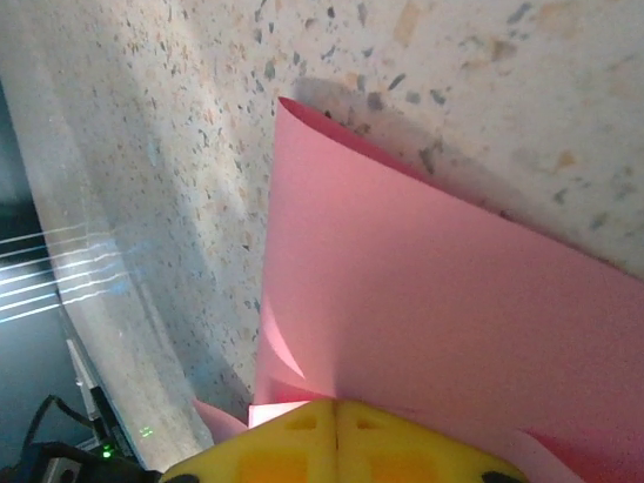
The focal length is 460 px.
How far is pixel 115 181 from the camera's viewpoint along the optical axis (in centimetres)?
20.6

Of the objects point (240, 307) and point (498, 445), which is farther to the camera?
point (240, 307)

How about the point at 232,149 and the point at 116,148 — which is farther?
the point at 116,148

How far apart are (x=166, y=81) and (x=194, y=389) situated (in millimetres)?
123

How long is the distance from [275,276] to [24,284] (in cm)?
65.1

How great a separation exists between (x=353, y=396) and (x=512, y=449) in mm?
30

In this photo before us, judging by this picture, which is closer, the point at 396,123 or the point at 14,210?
the point at 396,123

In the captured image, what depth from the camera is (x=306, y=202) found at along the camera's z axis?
0.076 m

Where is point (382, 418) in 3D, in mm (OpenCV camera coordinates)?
(11, 31, 79)

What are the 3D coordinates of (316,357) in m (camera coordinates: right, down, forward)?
(-0.001, 0.022, 0.087)

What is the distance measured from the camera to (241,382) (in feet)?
0.470

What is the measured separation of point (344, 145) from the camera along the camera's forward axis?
2.65 inches

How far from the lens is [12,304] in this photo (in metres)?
0.615

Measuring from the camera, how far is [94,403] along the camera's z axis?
0.496 meters

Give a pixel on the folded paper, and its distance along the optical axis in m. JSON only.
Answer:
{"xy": [450, 294], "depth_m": 0.060}

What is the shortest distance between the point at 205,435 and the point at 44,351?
23.08 inches

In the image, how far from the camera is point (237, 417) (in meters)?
0.155

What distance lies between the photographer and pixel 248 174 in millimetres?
105
